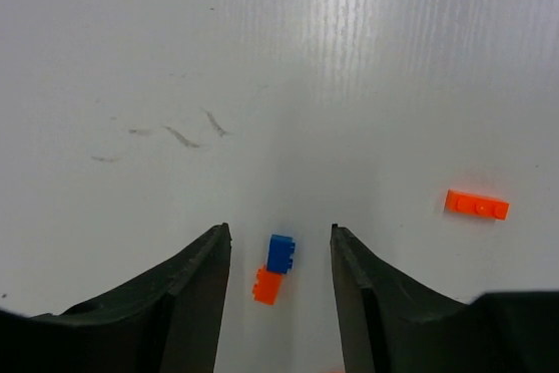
> If this image were projected onto a thin screen and watched from behind the screen, would the orange-red lego at (470, 204) appear to the right or left of the small blue lego at (281, 246)?
(A) left (B) right
(A) left
> After rotating the frame by 180°, which direction from the small blue lego at (281, 246), right or left, would you look to find the orange-red lego at (470, 204)?
(A) right (B) left
(B) left
